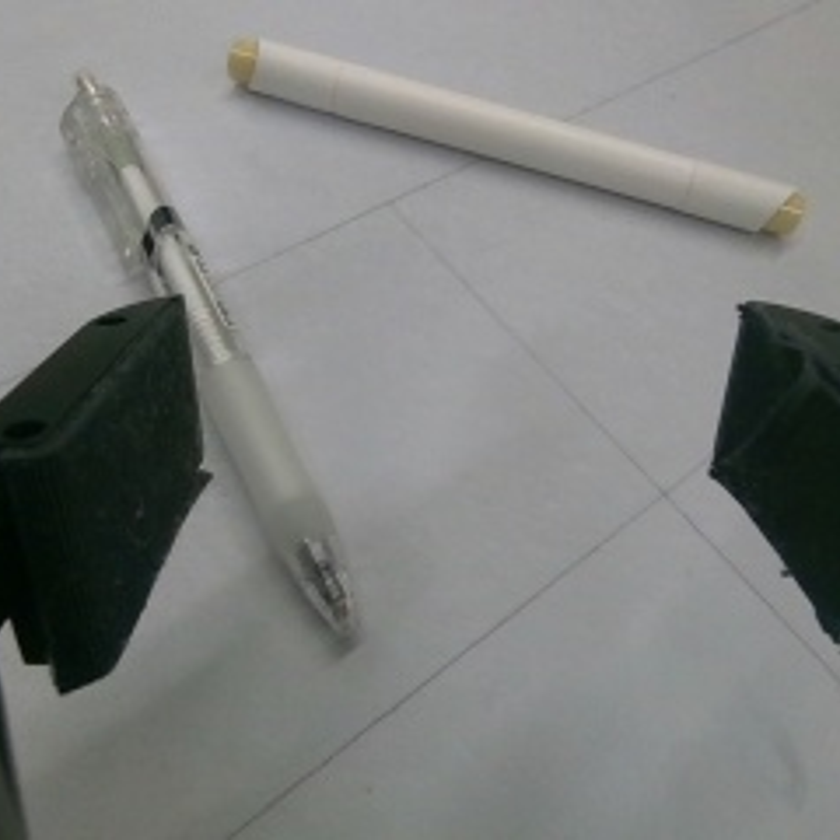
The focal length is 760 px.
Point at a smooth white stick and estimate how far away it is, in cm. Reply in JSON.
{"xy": [516, 138], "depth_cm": 18.6}
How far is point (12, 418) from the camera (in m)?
0.077
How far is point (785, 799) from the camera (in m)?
0.123
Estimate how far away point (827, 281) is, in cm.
18.0
